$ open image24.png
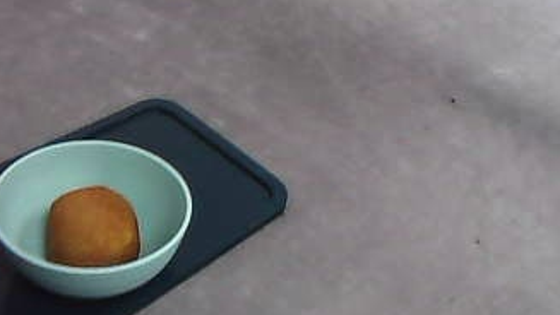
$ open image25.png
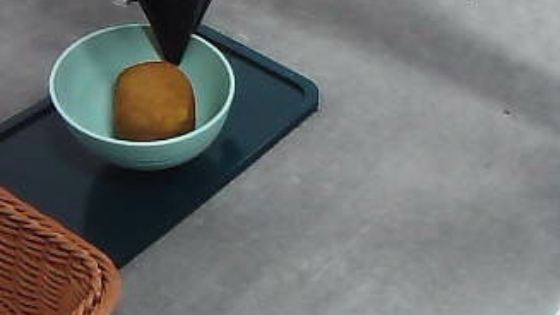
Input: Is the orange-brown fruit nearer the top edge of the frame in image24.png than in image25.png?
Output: no
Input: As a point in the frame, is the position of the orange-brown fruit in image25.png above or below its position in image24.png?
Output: above
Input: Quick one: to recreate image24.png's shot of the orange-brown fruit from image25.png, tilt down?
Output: no
